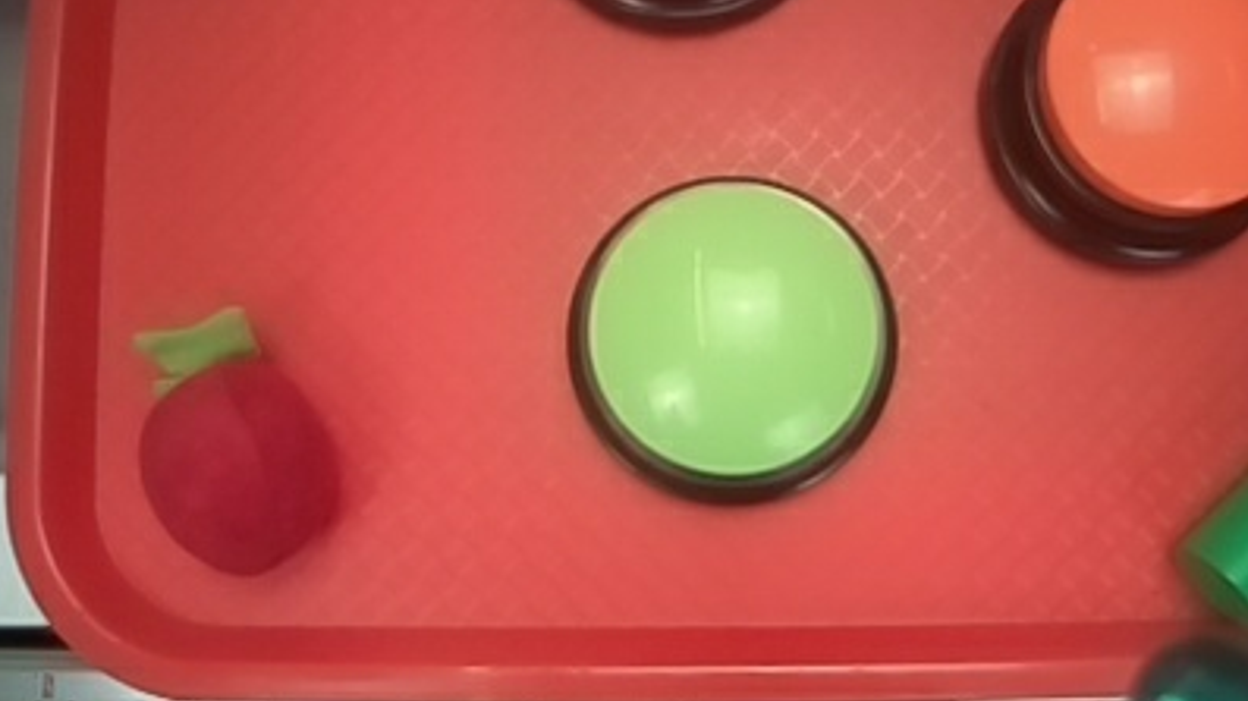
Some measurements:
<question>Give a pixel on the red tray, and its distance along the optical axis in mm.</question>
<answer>(422, 130), 285 millimetres</answer>
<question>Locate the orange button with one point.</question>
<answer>(1148, 105)</answer>
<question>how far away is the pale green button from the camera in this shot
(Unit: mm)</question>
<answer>257 millimetres.</answer>
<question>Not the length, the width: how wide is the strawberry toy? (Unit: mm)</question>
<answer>44 millimetres.</answer>
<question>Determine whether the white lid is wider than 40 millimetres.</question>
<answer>White lid not found.</answer>
